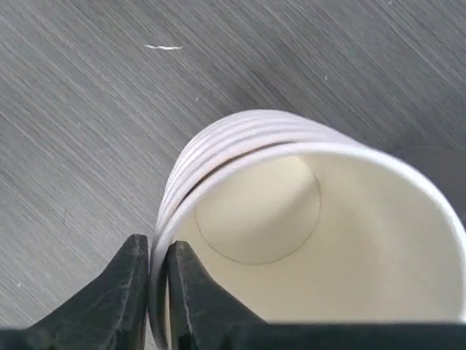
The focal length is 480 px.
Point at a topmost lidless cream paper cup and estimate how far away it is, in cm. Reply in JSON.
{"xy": [319, 227], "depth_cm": 20.0}
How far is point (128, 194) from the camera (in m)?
0.344
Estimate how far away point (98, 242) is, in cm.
35.0
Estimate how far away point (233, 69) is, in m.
0.327
